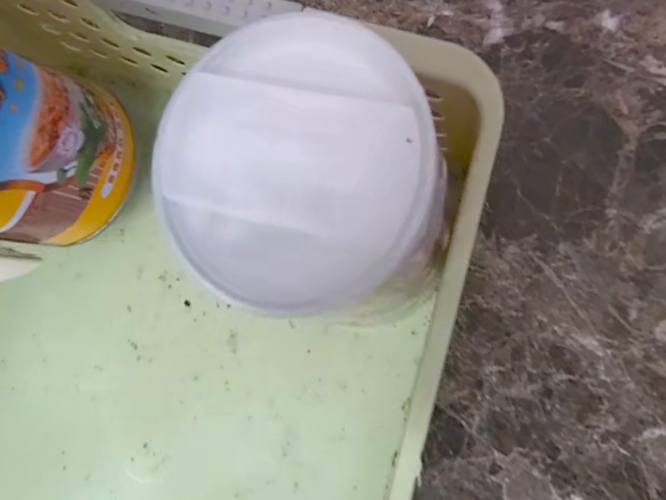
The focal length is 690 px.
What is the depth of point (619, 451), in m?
0.237
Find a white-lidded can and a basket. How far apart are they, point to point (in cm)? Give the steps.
White-lidded can: at (297, 163), depth ≈ 15.3 cm
Basket: at (188, 448), depth ≈ 26.6 cm
Difference in the image plane ≈ 11.4 cm
Depth difference = 26.6 - 15.3 = 11.3 cm
Total distance = sqrt(difference in the image plane^2 + depth difference^2) = sqrt(11.4^2 + 11.3^2) = 16.1 cm
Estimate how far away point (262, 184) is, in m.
0.154
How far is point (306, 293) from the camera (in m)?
0.147
